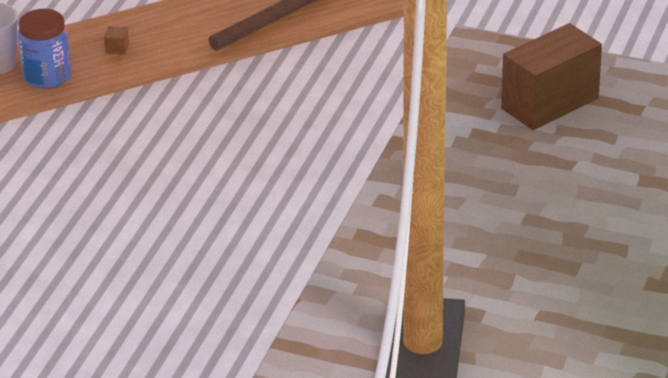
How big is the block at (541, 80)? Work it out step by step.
Actual size ≈ 9.1 cm
Edges: (501, 100), (601, 51)
Size in the image = √((601 - 501)² + (100 - 51)²) = 111 px
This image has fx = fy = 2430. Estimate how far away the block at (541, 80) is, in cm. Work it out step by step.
Depth = focal length × actual size / size in the image = 2430 × 9.1 / 111 = 199.2 cm
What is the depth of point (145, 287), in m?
3.27
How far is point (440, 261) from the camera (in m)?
1.70
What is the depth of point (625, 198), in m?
1.91
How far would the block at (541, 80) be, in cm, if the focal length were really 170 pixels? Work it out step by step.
Depth = focal length × actual size / size in the image = 170 × 9.1 / 111 = 13.9 cm
